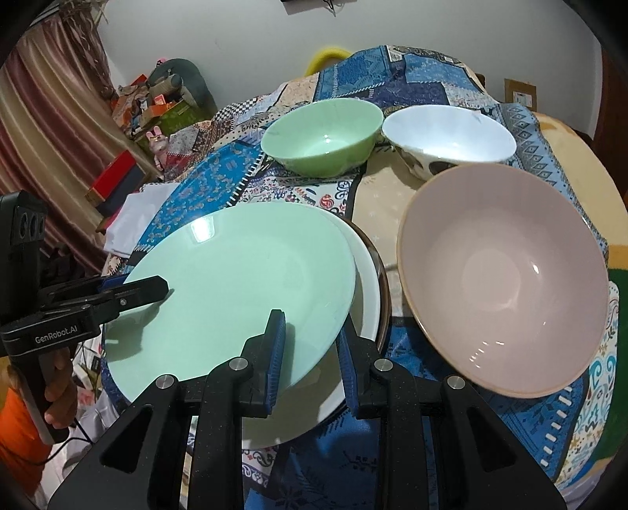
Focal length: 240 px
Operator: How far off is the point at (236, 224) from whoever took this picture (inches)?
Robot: Its depth is about 7.4 inches.
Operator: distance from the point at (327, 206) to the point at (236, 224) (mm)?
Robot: They're about 83 millimetres apart.
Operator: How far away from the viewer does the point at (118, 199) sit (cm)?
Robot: It's about 82.4 centimetres away.
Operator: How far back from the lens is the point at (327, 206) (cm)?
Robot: Depth: 21.7 centimetres.
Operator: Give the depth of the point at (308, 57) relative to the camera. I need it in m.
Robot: 1.112 metres.
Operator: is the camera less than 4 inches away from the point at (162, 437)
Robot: yes
